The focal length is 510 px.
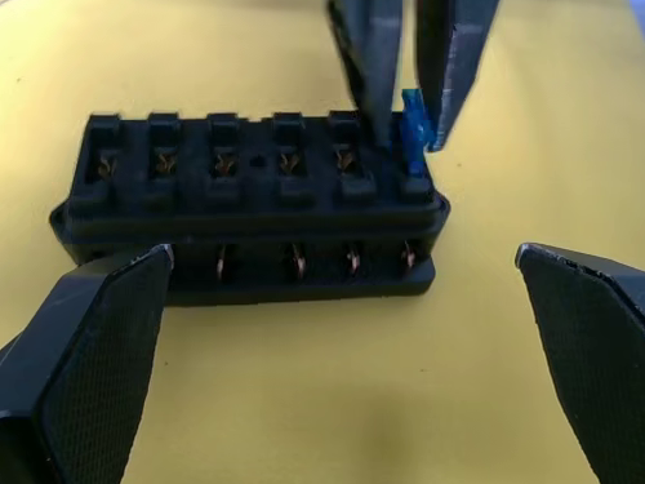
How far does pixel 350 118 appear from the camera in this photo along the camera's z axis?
0.137m

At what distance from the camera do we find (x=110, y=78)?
18.6cm

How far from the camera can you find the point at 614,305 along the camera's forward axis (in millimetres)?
75

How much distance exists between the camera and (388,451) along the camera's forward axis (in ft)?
0.392

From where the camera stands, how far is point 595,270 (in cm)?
8.0

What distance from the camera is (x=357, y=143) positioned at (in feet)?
0.444

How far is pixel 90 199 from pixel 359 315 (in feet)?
0.249

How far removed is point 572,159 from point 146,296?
0.500ft

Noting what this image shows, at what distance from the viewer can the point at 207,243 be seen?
124mm

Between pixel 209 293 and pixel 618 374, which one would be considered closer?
pixel 618 374

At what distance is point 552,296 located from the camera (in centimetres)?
9.2

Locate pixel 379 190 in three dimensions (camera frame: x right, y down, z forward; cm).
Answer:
(1.4, -1.3, 12.8)

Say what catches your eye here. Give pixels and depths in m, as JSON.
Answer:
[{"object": "small translucent blue blade fuse", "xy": [412, 136], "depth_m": 0.130}, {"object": "black slotted plastic fuse box", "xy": [254, 205], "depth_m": 0.124}]

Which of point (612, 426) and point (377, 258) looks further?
point (377, 258)

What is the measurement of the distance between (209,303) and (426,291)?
0.059m

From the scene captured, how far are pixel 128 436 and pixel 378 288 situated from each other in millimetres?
76

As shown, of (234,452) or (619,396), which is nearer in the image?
(619,396)

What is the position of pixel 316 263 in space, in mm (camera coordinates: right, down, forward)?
(-2, 6, 136)
